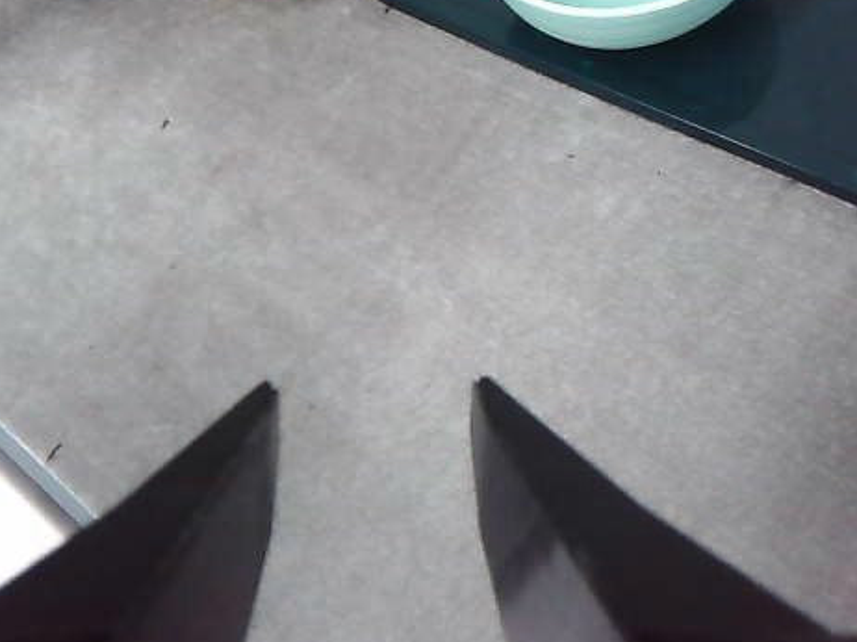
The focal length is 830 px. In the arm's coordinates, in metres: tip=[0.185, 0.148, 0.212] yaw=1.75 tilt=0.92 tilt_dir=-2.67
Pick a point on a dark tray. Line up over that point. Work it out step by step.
Dark tray: pixel (815, 80)
Going straight down, the gripper lands at: (571, 550)
Error right in the image ≈ 0.108 m
Error up in the image ≈ 0.159 m
Image right, in the arm's axes = (cos(yaw), sin(yaw)) = (cos(1.75), sin(1.75)) = (-0.178, 0.984)
Image up, in the arm's axes = (-sin(yaw), cos(yaw)) = (-0.984, -0.178)
Move = error right · image right + error up · image up = 0.108 · (-0.178, 0.984) + 0.159 · (-0.984, -0.178) = (-0.176, 0.078) m
New position = tip + move = (0.185, 0.148) + (-0.176, 0.078) = (0.009, 0.226) m
Length of the move = √((-0.176)² + 0.078²) = 0.193 m
Already lined up (within 0.02 m)? 0.193 ≥ 0.02, so no
